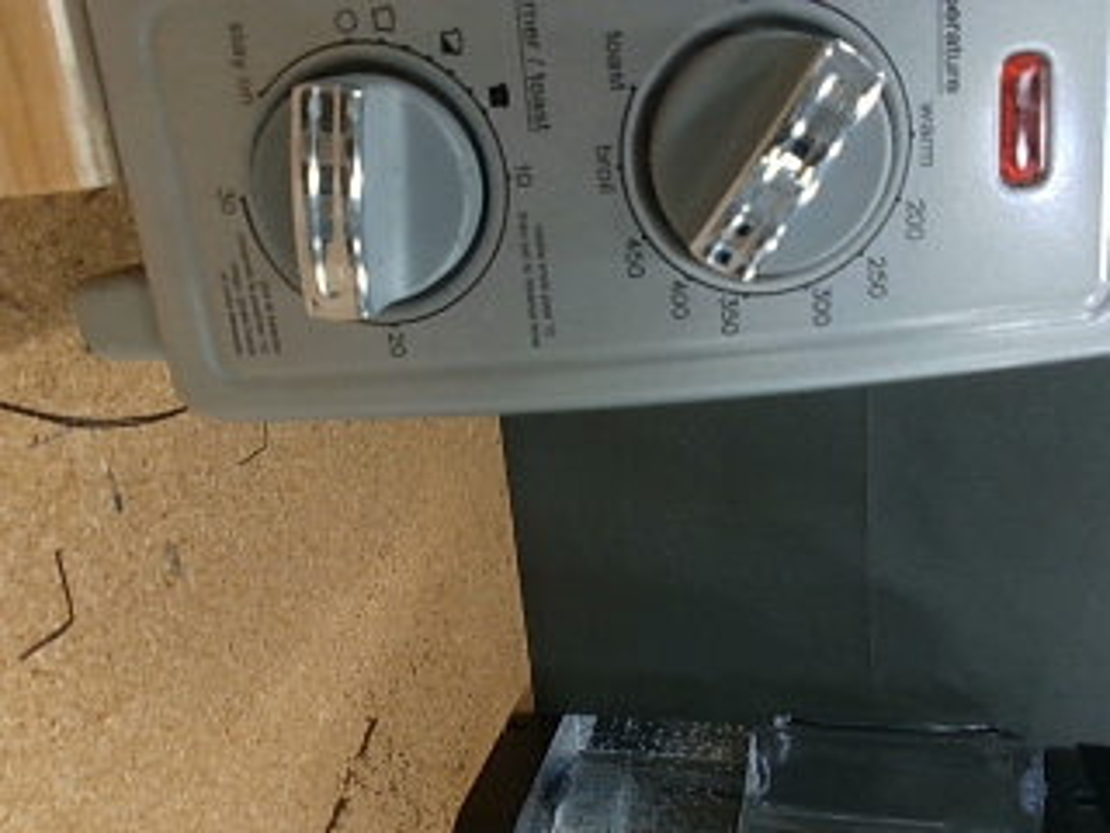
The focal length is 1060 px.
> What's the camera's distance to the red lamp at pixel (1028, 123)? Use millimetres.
158 mm
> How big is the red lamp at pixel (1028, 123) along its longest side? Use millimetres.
19 mm
